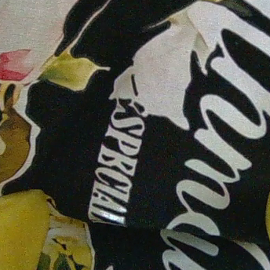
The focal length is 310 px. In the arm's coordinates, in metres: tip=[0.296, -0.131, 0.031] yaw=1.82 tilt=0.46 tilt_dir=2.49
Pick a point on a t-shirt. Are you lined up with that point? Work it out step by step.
T-shirt: pixel (166, 56)
Where the gripper would land: (154, 204)
Error right in the image ≈ 0.001 m
Error up in the image ≈ 0.045 m
Image right, in the arm's axes = (cos(yaw), sin(yaw)) = (cos(1.82), sin(1.82)) = (-0.247, 0.969)
Image up, in the arm's axes = (-sin(yaw), cos(yaw)) = (-0.969, -0.247)
Move = error right · image right + error up · image up = 0.001 · (-0.247, 0.969) + 0.045 · (-0.969, -0.247) = (-0.044, -0.010) m
Goal = tip + move = (0.296, -0.131) + (-0.044, -0.010) = (0.252, -0.141) m
Distance to move = √((-0.044)² + (-0.010)²) = 0.045 m
Lined up (within 0.02 m)? 0.045 ≥ 0.02, so no
